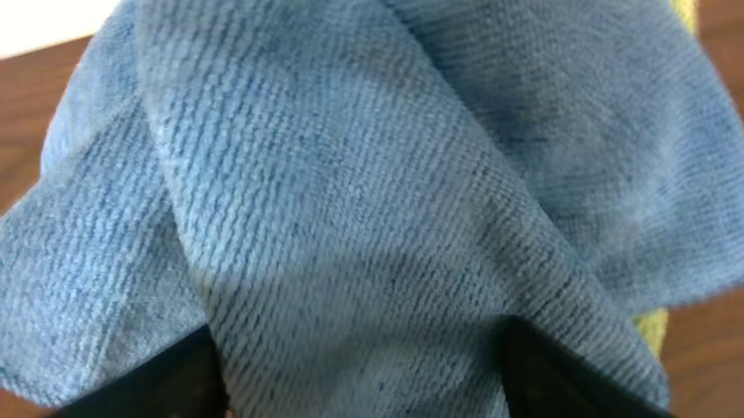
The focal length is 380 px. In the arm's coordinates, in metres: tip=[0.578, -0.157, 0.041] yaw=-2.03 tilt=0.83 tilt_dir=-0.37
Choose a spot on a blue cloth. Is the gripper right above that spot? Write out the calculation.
Blue cloth: at (355, 175)
Going straight down, the gripper lands at: (367, 345)
Offset right in the picture ≈ 0.000 m
Offset up in the picture ≈ 0.034 m
Picture right, in the arm's axes = (cos(yaw), sin(yaw)) = (cos(-2.03), sin(-2.03)) = (-0.443, -0.896)
Picture up, in the arm's axes = (-sin(yaw), cos(yaw)) = (0.896, -0.443)
Move = offset right * picture right + offset up * picture up = 0.000 * (-0.443, -0.896) + 0.034 * (0.896, -0.443) = (0.030, -0.015) m
Target = tip + move = (0.578, -0.157) + (0.030, -0.015) = (0.608, -0.172) m
Distance to move = sqrt(0.030^2 + (-0.015)^2) = 0.034 m
Lined up (within 0.02 m)? 0.034 >= 0.02, so no
